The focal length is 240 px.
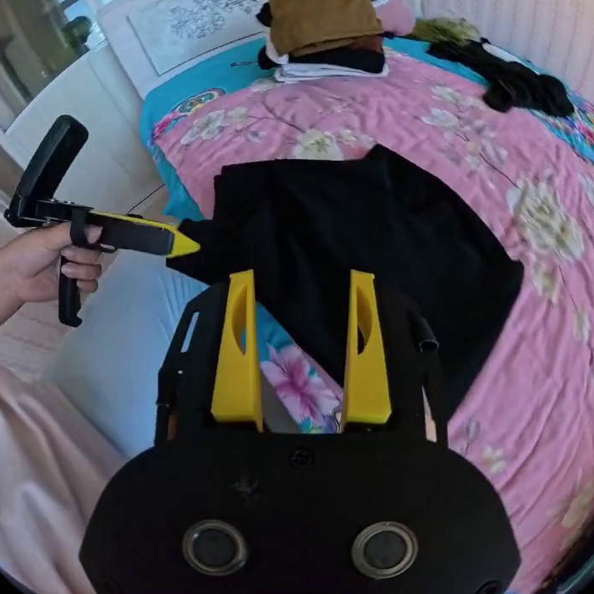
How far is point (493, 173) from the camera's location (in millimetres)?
300

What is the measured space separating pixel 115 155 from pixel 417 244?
1.47m

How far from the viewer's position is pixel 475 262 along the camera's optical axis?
9.92 inches

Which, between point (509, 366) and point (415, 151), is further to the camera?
point (415, 151)

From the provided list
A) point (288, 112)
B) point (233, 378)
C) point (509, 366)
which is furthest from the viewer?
point (288, 112)

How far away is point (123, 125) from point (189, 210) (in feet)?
3.43

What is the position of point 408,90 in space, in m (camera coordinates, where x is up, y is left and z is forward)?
(0.486, -0.267, 0.393)

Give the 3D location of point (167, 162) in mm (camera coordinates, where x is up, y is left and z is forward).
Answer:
(309, 309, 456)

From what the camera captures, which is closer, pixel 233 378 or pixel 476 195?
pixel 233 378

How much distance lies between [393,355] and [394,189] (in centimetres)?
30.7

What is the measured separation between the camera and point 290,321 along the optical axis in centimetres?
27.6

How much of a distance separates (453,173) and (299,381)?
0.40 meters

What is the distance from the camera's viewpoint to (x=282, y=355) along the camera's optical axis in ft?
0.98

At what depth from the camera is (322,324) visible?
26.8 cm

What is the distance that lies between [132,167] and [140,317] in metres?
1.26

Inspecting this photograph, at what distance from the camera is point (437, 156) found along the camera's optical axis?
1.066 ft

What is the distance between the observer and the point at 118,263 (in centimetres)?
32.4

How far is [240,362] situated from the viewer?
76 mm

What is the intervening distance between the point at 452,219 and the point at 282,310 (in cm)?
26.3

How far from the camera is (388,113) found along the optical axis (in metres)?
0.37

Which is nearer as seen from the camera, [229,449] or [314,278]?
[229,449]

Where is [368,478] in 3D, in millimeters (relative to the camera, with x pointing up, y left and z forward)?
(-41, -15, 44)

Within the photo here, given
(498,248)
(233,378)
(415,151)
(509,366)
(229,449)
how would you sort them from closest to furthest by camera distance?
1. (229,449)
2. (233,378)
3. (509,366)
4. (498,248)
5. (415,151)
